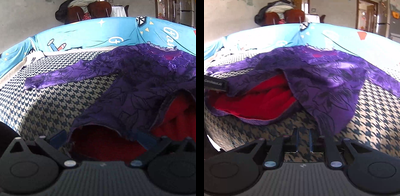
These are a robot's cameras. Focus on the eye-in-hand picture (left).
Question: Let me know the depth of the blue cartoon-print throw @ (85, 33). Report lengths in mm.
Answer: 545 mm.

Question: please estimate depth for the spot at (120, 45)
Report lengths in mm.
Answer: 515 mm.

Question: Determine whether the spot at (18, 92) is positioned at a distance of less than 200 mm from the camera.
Answer: No.

Question: Would you say the spot at (58, 75) or the spot at (95, 18) is farther from the camera?
Answer: The spot at (95, 18).

Question: i need the depth for the spot at (121, 62)
Report lengths in mm.
Answer: 326 mm.

Question: Estimate the distance between the camera and the spot at (22, 128). Report lengths in mm.
Answer: 244 mm.

Question: does the camera sit more than 2900 mm from the spot at (49, 14)
Answer: No.

